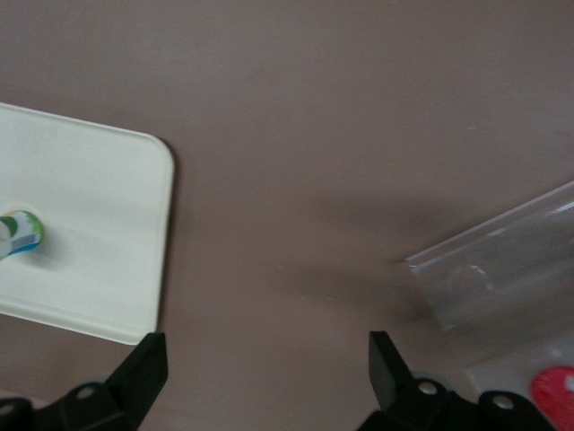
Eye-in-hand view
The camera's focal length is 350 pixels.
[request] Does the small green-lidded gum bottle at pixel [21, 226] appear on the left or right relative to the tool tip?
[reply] Looks like left.
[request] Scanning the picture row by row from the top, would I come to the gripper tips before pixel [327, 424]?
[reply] Yes.
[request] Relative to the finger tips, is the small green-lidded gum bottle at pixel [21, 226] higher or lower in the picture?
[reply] The small green-lidded gum bottle at pixel [21, 226] is higher in the picture.
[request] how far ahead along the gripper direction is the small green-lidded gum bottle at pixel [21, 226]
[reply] The small green-lidded gum bottle at pixel [21, 226] is 24.5 centimeters ahead.
